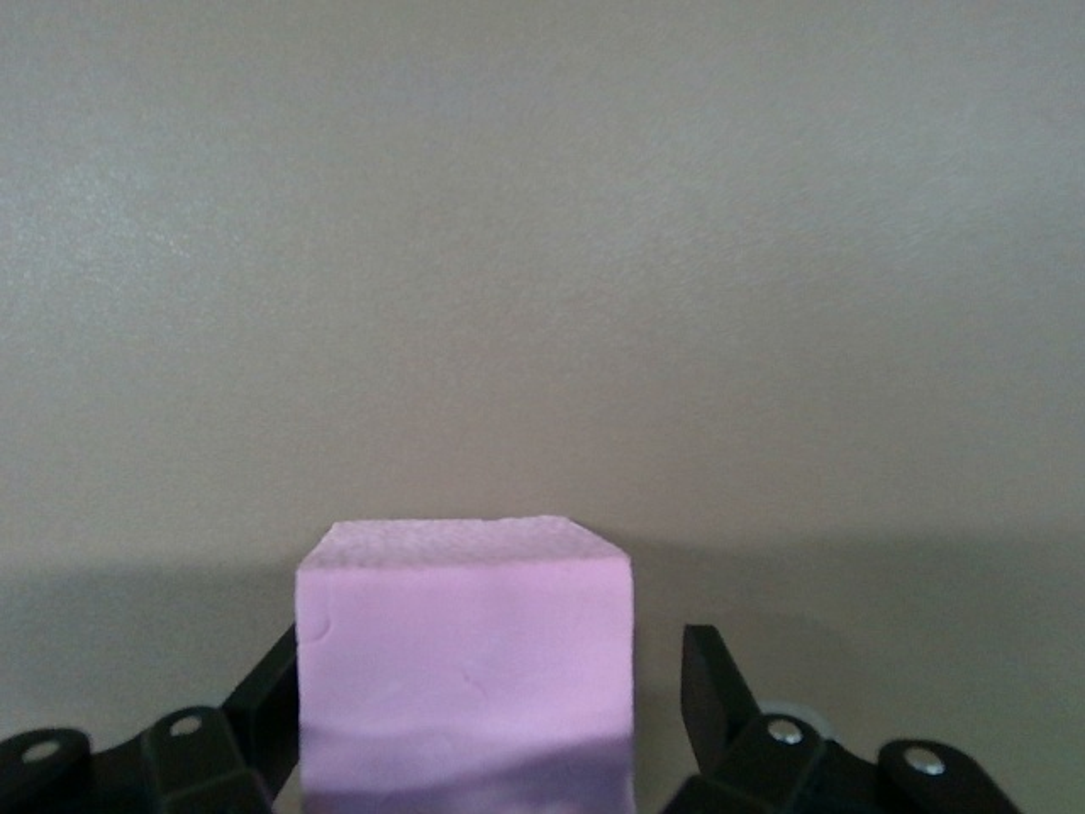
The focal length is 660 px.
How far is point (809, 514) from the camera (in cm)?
18.2
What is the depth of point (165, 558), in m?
0.169
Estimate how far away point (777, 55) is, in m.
0.179
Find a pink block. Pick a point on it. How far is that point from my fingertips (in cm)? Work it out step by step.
Where the fingertips would meet: at (506, 663), depth ~ 16.4 cm
Pink block: at (465, 645), depth ~ 11.6 cm
Forward = object depth - fingertip depth = 11.6 - 16.4 = -4.8 cm
Right of the fingertips ~ -0.4 cm
Down from the fingertips ~ -2.1 cm
Distance = sqrt(forward**2 + right**2 + down**2) = sqrt((-4.8)**2 + (-0.4)**2 + (-2.1)**2) = 5.3 cm
